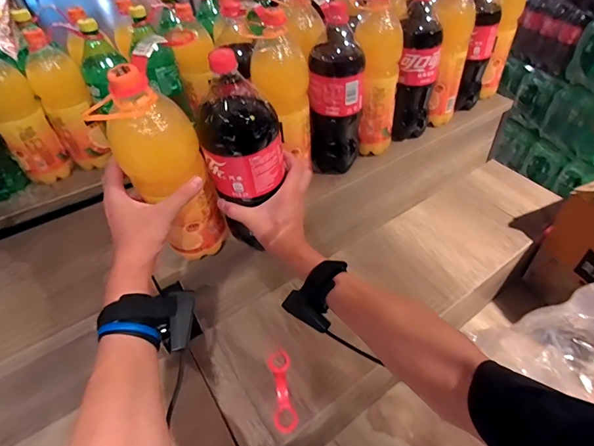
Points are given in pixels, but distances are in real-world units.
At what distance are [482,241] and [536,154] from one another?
155.8 cm

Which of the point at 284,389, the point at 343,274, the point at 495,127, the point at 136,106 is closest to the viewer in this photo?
the point at 136,106

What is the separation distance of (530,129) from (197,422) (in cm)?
221.8

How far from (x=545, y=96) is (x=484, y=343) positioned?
1787 mm

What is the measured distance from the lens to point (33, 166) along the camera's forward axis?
2.600ft

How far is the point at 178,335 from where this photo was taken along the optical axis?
0.447 meters

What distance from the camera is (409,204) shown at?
0.979 meters

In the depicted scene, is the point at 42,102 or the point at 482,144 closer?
the point at 42,102

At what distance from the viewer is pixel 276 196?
21.07 inches

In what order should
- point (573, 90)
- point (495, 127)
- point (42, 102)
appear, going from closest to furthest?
point (42, 102) → point (495, 127) → point (573, 90)

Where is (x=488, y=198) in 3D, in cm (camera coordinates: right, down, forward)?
(54.8, -7.2, 102.8)

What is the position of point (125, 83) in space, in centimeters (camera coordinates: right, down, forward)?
(-17.1, -14.1, 38.8)

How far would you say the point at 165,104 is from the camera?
0.447 m

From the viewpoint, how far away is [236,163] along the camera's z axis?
480 millimetres

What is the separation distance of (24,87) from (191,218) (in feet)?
1.566

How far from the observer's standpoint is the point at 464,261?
0.876 metres

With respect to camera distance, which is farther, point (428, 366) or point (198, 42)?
point (198, 42)

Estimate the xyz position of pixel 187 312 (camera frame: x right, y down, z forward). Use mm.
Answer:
(-127, 105, 465)

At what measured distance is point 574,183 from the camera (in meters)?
1.924

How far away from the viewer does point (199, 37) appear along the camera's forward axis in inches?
32.46

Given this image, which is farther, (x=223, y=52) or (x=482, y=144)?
(x=482, y=144)

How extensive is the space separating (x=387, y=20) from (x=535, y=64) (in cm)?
172.8

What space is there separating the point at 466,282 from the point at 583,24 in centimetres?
157.7
